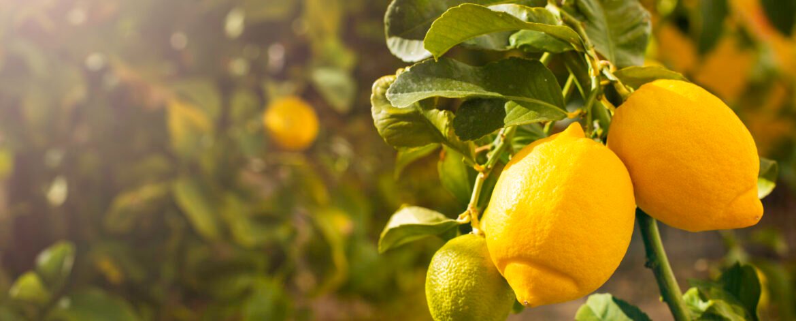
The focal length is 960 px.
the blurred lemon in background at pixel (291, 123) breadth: 64 millimetres.
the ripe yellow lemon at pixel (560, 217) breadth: 65 millimetres.
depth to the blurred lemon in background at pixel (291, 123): 1204 millimetres.
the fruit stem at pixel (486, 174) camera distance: 497 millimetres.
